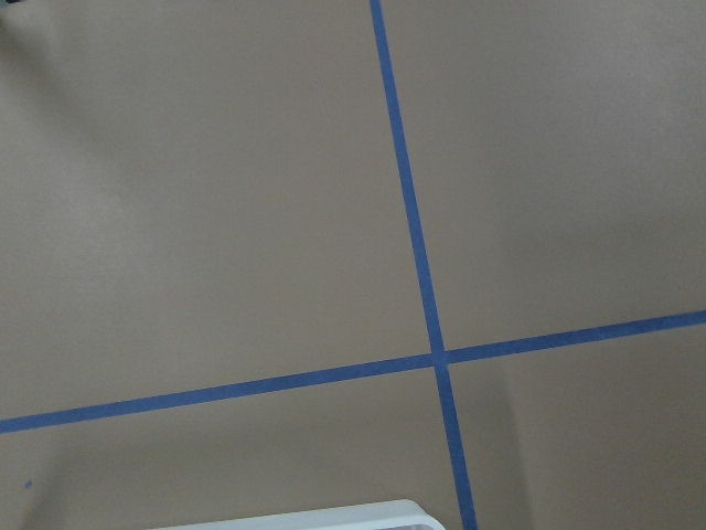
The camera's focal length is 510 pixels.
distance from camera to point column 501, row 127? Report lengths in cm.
The camera is 40.8 cm from point column 501, row 127.

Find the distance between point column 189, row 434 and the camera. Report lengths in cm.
That's 38.2 cm.

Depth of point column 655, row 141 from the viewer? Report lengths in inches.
15.6 in, roughly.

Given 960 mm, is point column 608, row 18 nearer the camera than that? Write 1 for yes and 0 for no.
1

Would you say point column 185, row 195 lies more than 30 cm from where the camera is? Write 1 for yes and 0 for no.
1

